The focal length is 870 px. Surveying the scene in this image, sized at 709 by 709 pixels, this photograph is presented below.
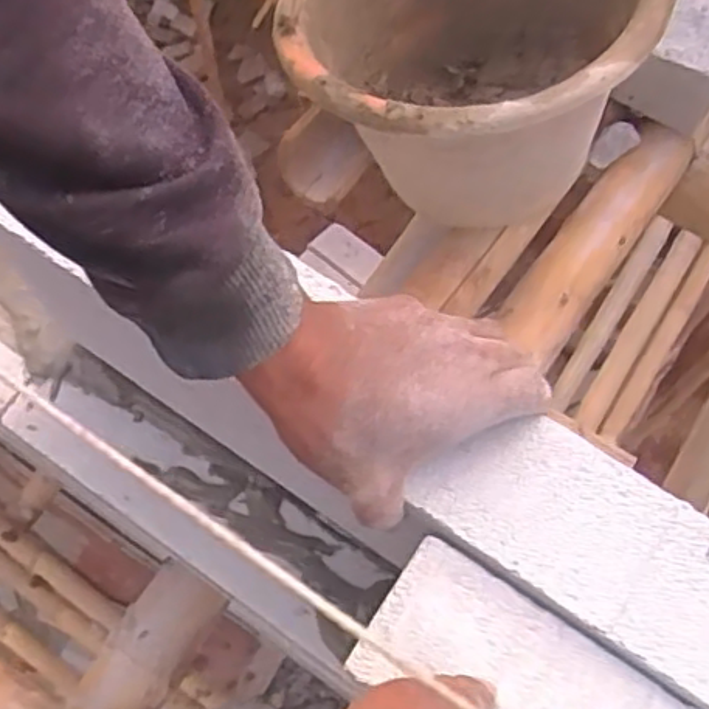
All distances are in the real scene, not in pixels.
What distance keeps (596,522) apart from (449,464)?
0.232ft

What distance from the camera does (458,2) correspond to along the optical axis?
66.7 centimetres

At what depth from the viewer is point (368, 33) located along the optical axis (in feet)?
2.227

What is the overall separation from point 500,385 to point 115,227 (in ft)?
0.598

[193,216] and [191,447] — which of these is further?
[191,447]

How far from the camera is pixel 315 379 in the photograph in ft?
1.166

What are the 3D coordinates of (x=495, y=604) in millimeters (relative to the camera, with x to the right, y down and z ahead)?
(63, 112, 394)

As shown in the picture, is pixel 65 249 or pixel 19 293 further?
pixel 19 293

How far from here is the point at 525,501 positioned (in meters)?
0.400

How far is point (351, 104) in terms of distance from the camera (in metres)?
0.525

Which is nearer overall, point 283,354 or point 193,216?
point 193,216

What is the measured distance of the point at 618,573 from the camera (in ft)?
1.276

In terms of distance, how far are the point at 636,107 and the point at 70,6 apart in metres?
0.545

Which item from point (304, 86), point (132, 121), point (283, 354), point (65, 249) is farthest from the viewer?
point (304, 86)

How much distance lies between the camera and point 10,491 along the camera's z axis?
2314 mm

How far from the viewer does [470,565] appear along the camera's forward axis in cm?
40.0

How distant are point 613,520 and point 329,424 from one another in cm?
14.1

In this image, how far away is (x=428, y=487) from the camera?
0.402 m

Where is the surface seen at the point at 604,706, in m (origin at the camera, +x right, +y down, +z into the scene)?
(0.107, 0.151, 0.378)

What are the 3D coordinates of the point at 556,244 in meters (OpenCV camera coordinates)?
(0.156, -0.086, 0.674)

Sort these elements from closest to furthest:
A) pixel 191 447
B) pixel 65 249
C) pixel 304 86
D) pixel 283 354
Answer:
pixel 65 249, pixel 283 354, pixel 304 86, pixel 191 447

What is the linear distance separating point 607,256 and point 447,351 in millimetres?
332

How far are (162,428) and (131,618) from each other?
0.661 feet
